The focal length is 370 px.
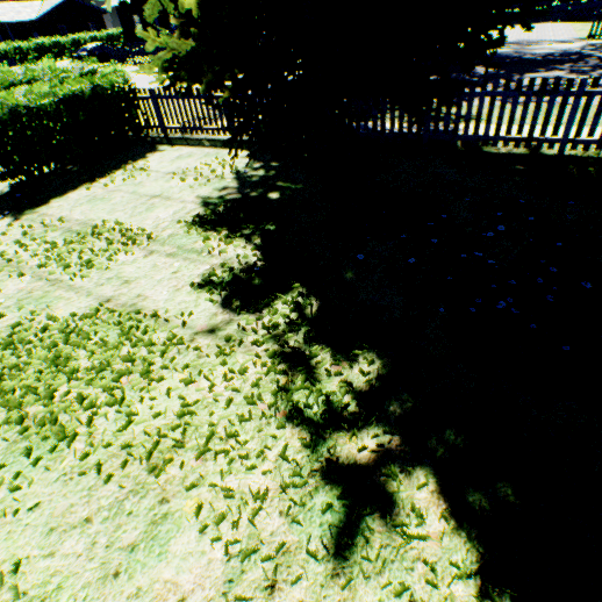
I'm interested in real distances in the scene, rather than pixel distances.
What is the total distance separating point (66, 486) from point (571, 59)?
19703 millimetres

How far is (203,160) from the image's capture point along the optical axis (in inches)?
345

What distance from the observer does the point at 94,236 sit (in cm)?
619

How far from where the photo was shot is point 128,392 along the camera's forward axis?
140 inches

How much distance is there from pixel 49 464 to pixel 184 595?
5.24 ft

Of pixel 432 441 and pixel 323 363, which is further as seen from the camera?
pixel 323 363

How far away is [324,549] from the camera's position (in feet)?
7.99

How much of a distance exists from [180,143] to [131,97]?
183 centimetres

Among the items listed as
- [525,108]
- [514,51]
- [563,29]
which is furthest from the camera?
[563,29]

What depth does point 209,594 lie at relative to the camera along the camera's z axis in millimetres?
2315

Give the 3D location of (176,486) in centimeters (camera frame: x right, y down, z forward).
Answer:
(-93, 138, 284)

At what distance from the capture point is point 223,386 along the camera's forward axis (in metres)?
3.51

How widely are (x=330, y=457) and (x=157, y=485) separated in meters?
1.32

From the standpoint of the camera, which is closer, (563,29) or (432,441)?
(432,441)

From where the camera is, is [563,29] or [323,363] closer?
[323,363]

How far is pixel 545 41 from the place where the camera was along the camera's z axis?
18579 mm

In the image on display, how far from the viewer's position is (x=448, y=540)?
2.40m

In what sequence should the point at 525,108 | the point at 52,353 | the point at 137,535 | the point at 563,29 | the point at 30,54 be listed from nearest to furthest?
the point at 137,535 < the point at 52,353 < the point at 525,108 < the point at 563,29 < the point at 30,54

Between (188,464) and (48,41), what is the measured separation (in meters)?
60.3

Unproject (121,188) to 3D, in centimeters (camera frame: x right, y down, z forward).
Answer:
(-384, -240, 783)

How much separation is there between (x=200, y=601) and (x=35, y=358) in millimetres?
3000

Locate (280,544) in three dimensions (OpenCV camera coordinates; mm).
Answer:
(-132, 1544, 2437)

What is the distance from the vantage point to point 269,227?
5848 mm
